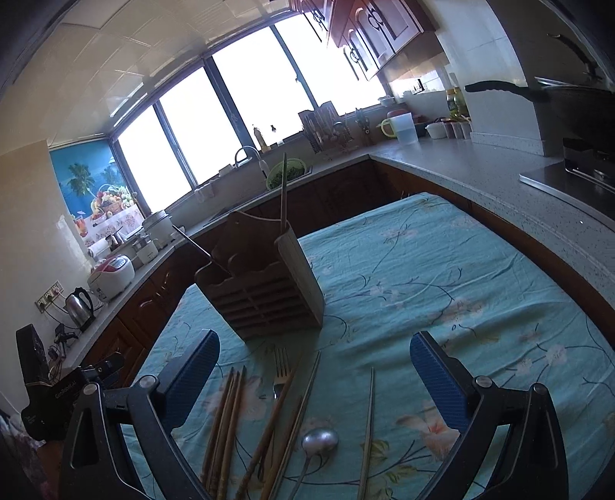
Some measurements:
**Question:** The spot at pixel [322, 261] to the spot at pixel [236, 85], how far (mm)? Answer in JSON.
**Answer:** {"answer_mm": 1947}

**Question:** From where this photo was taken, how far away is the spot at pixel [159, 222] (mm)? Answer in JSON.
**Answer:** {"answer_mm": 1609}

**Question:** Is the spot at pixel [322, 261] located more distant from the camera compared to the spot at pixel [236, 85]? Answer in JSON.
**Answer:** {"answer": false}

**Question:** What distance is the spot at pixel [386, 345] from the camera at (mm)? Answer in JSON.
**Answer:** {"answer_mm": 249}

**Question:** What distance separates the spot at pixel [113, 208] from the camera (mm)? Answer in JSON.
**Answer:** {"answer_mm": 1536}

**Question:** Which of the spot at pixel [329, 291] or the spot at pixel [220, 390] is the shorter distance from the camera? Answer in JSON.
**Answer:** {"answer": "spot at pixel [220, 390]"}

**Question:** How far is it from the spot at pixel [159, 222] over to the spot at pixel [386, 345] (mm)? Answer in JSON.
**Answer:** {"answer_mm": 1945}

